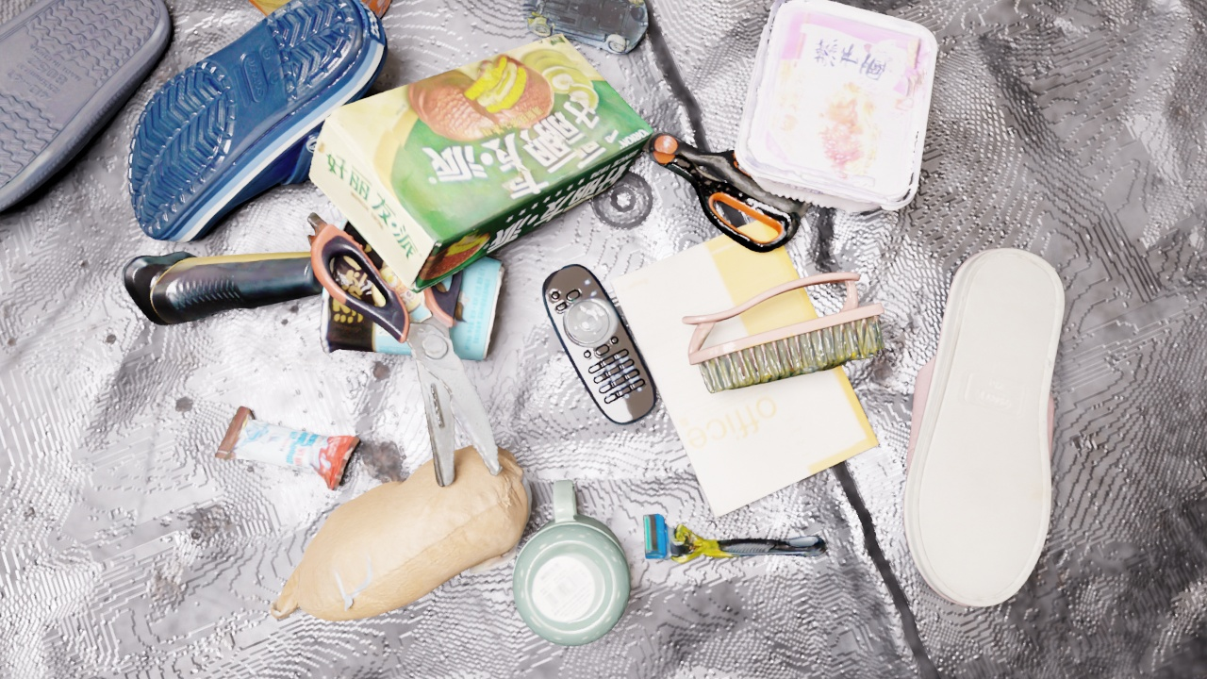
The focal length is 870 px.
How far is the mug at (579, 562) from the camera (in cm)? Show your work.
Opposite edges: (571, 480), (571, 645)
Physical span across the line of sight: about 11.9 cm
Span in pixels = 645 - 480 = 165 px
Distance = focal length * physical span / span in pixels = 870 * 11.9 / 165 = 62.7 cm
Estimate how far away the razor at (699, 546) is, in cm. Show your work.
Opposite edges: (644, 529), (823, 553)
Physical span across the line of sight: about 14.0 cm
Span in pixels = sqrt((823 - 644)^2 + (553 - 529)^2) = 181 px
Distance = focal length * physical span / span in pixels = 870 * 14.0 / 181 = 67.3 cm
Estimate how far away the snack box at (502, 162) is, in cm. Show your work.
Opposite edges: (346, 218), (604, 77)
Physical span across the line of sight: about 21.3 cm
Span in pixels = sqrt((604 - 346)^2 + (218 - 77)^2) = 294 px
Distance = focal length * physical span / span in pixels = 870 * 21.3 / 294 = 63.0 cm
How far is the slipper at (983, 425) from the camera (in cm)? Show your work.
Opposite edges: (995, 249), (970, 605)
Physical span across the line of sight: about 27.4 cm
Span in pixels = sqrt((995 - 970)^2 + (605 - 249)^2) = 357 px
Distance = focal length * physical span / span in pixels = 870 * 27.4 / 357 = 66.8 cm
